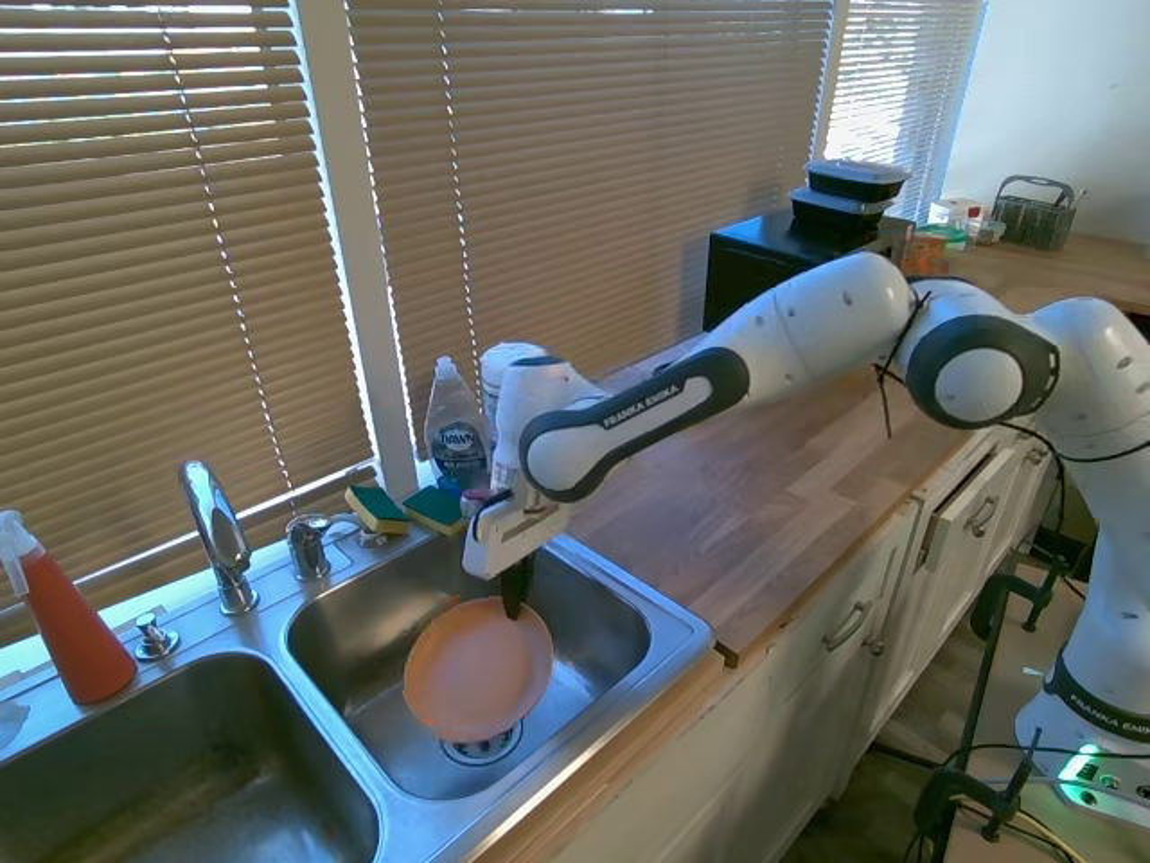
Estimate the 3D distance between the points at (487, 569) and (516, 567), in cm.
8.1
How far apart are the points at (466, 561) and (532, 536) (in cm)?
10.6
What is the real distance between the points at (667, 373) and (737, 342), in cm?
7.6
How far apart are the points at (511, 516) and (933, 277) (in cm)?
53.8
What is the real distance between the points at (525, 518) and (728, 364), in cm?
34.4
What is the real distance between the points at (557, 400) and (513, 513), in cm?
14.9
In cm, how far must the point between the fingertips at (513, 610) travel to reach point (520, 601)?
2.1
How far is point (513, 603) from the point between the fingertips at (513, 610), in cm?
2.2
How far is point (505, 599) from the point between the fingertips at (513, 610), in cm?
2.3
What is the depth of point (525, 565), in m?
0.949
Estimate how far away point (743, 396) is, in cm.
72.0
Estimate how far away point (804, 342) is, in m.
0.705
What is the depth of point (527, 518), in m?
0.914
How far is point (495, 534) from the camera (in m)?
0.848
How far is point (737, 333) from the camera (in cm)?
72.1
